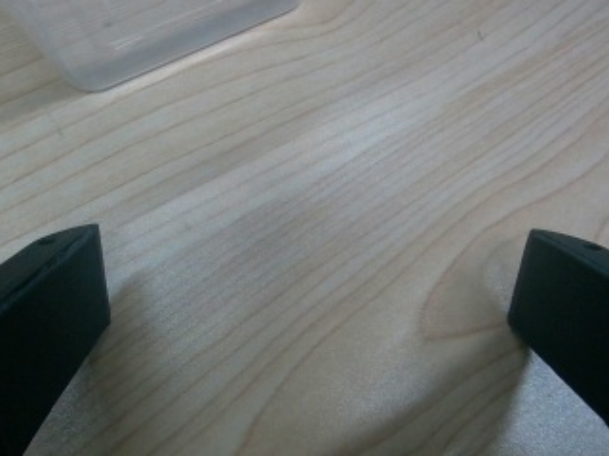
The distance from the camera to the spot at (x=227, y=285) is 0.100 m.
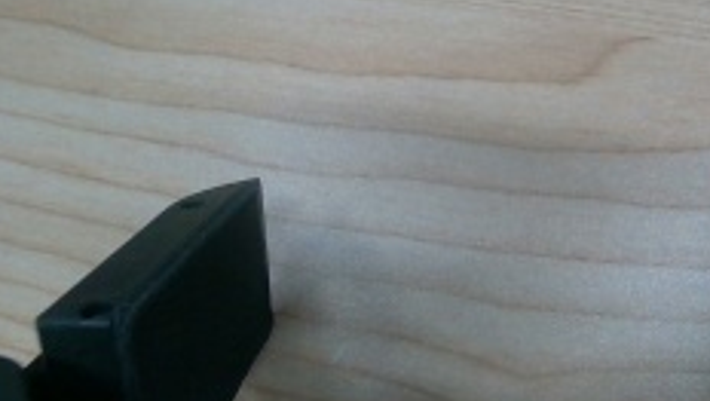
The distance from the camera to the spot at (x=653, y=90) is 0.114 m.
